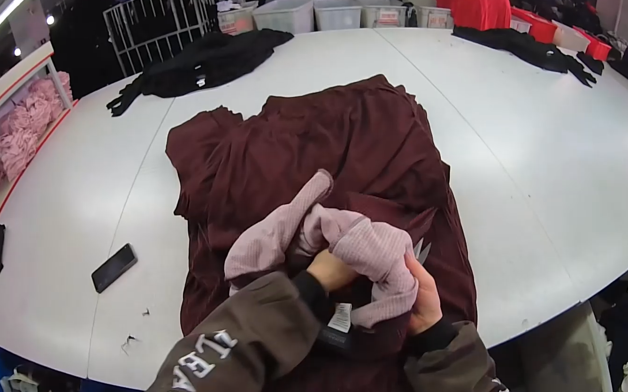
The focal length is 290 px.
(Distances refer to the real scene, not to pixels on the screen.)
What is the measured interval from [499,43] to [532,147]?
1147mm

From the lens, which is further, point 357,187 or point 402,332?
point 357,187

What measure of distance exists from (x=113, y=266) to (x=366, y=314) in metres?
0.68

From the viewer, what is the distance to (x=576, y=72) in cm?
145.8

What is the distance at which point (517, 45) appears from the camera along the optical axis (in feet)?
4.51

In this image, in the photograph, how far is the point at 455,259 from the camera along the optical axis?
0.47 metres

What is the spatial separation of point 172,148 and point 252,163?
1.361ft

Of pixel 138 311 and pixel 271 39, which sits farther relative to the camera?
pixel 271 39

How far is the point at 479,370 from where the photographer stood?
10.64 inches

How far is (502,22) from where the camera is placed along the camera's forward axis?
3356 mm

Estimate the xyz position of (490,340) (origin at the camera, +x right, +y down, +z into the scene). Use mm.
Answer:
(349, 289, 443)

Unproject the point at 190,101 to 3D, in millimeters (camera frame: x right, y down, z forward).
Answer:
(-599, -454, 1257)

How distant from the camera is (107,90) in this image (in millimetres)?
1740

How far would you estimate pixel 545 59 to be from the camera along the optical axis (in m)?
1.36

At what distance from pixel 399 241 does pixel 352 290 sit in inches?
6.14

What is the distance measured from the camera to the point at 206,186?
59.1 cm

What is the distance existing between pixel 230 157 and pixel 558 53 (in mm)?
2446

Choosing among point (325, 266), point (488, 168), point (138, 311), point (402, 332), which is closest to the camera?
point (402, 332)

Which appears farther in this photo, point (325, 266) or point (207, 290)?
point (207, 290)

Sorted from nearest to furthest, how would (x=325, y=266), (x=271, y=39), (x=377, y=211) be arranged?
(x=325, y=266) < (x=377, y=211) < (x=271, y=39)

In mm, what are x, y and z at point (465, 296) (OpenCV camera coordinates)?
(253, 170, 417)

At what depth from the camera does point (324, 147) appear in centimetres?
65.0

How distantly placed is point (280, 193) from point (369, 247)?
0.940 ft
